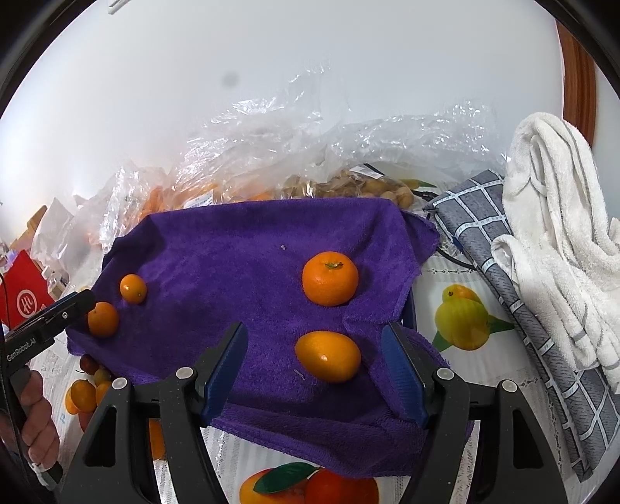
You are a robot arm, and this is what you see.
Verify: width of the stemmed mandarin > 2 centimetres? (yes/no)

Yes.

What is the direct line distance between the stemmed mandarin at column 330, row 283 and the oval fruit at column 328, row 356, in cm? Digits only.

5.3

